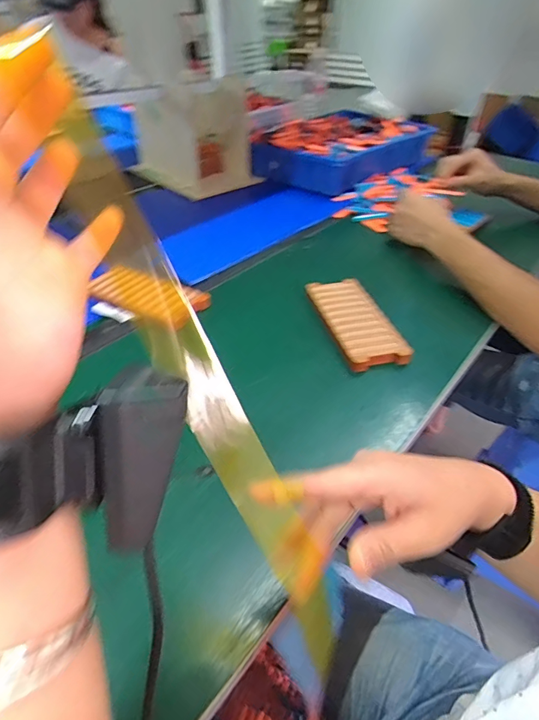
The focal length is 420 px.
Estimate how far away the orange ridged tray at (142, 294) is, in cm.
56.8
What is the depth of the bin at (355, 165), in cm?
98.7
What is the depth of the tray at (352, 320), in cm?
53.6
